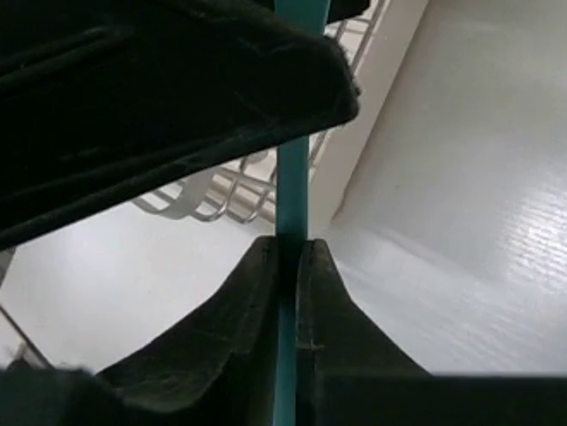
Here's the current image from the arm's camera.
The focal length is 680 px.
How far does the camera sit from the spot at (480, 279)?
362 mm
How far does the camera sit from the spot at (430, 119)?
403 mm
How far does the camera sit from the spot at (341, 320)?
96 mm
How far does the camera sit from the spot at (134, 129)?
110 mm
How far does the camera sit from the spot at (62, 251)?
653 mm
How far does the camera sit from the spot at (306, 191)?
145 mm
